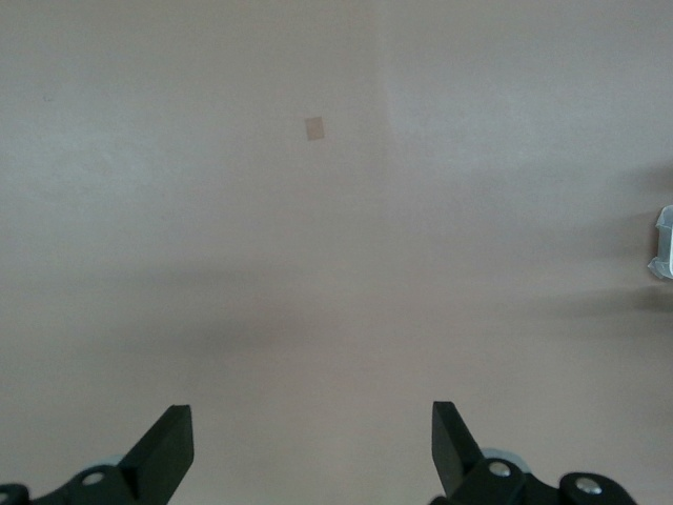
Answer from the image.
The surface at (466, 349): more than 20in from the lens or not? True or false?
true
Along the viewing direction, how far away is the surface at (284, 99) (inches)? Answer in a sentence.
The surface at (284, 99) lies at roughly 21.6in from the camera.
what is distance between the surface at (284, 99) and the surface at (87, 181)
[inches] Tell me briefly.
Straight-line distance, the surface at (284, 99) to the surface at (87, 181): 11.8in.
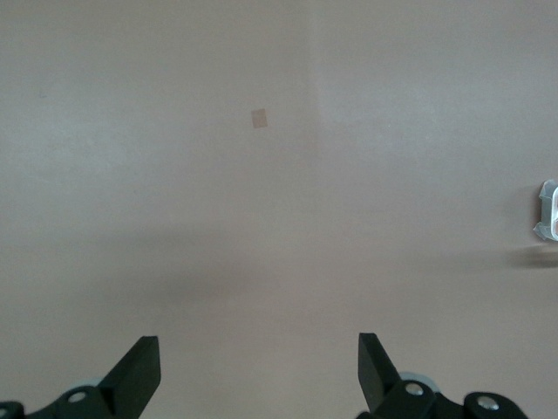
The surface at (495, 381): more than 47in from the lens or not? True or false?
false
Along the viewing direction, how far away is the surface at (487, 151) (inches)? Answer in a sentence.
The surface at (487, 151) lies at roughly 22.3in from the camera.
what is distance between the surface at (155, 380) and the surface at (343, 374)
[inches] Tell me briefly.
Straight-line distance, the surface at (155, 380) to the surface at (343, 374): 21.7in.
